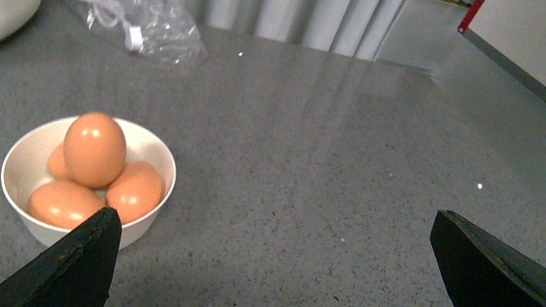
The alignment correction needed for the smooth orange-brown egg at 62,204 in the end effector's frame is 12 cm to the left and 10 cm down.
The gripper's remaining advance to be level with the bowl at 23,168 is 15 cm.
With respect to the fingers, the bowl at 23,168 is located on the left.
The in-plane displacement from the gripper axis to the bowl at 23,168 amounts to 17 cm to the left and 9 cm down.
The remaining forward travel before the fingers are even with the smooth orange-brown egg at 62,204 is 12 cm.
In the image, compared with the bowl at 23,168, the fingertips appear lower.
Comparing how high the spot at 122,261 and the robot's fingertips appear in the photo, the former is lower.
